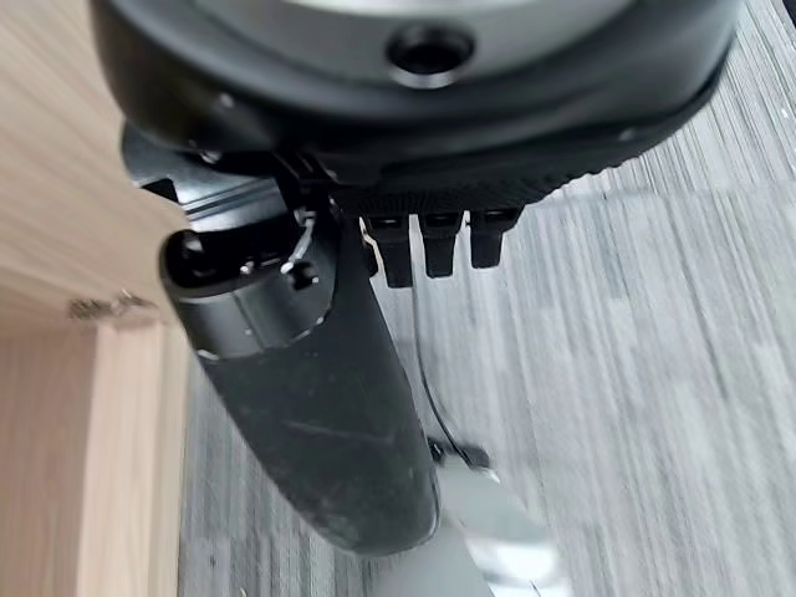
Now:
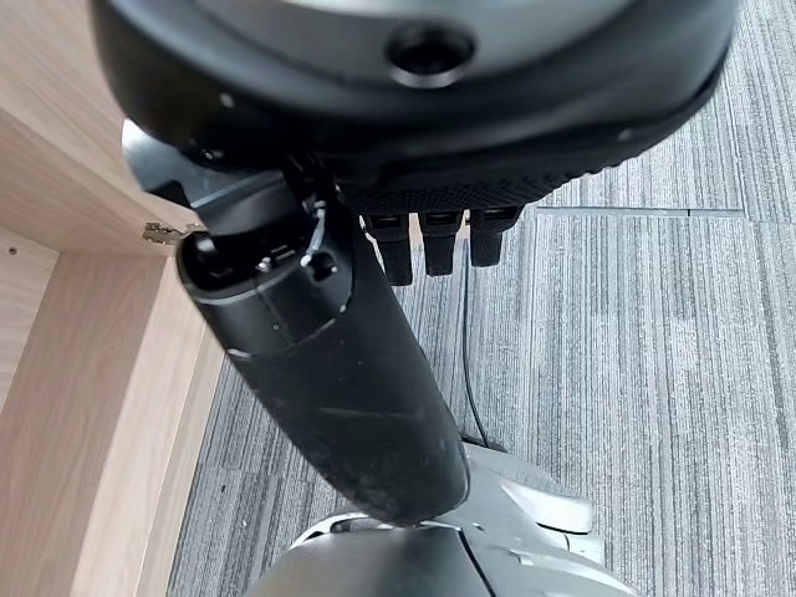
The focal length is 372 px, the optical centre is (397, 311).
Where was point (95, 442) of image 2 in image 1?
[60, 545]
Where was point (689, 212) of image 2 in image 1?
[615, 200]
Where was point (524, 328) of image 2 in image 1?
[487, 336]
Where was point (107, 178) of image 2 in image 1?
[19, 273]
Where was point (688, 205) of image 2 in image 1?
[613, 194]
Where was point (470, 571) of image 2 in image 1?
out of view
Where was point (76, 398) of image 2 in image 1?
[29, 502]
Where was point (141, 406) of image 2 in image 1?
[104, 496]
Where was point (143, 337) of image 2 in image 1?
[91, 421]
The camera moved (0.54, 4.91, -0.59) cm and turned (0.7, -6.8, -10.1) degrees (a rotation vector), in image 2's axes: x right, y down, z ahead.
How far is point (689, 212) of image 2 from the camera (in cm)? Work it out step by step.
Same point in image 1: (615, 200)
Lens distortion: small
Without the rotation = (615, 200) rotated by (-0.7, 6.8, 10.1) degrees = (696, 243)
Disparity in y = 243 − 212 = 31 px
Pixels from centre = 243 − 311 = -68 px
Depth = (focal length × move down − pixels from centre × move ahead) ÷ disparity = (372 × 4.91 − (-68) × (-0.59)) ÷ 31 = (1826.52 − 40.12) ÷ 31 = 1786.4 ÷ 31 = 57.6 cm
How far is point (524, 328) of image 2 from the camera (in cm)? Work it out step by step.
Same point in image 1: (487, 336)
Lens distortion: small
Without the rotation = (487, 336) rotated by (-0.7, 6.8, 10.1) degrees = (529, 361)
Disparity in y = 361 − 328 = 33 px
Pixels from centre = 361 − 311 = 50 px
Depth = (focal length × move down − pixels from centre × move ahead) ÷ disparity = (372 × 4.91 − 50 × (-0.59)) ÷ 33 = (1826.52 − (-29.5)) ÷ 33 = 1856.02 ÷ 33 = 56.2 cm
